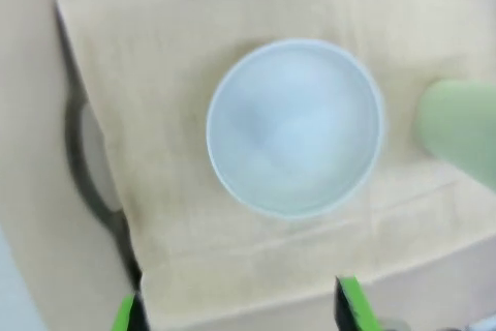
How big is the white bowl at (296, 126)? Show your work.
True span ~ 13.1 cm
Opposite edges: (294, 39), (294, 217)
Span in the image = 217 - 39 = 178 px
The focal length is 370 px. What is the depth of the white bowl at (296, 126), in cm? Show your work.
Depth = focal length * true span / span in the image = 370 * 13.1 / 178 = 27.2 cm
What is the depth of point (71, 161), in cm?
27.5
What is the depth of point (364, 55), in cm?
28.4
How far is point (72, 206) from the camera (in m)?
0.284
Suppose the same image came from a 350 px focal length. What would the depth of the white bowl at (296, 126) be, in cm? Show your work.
Depth = focal length * true span / span in the image = 350 * 13.1 / 178 = 25.8 cm
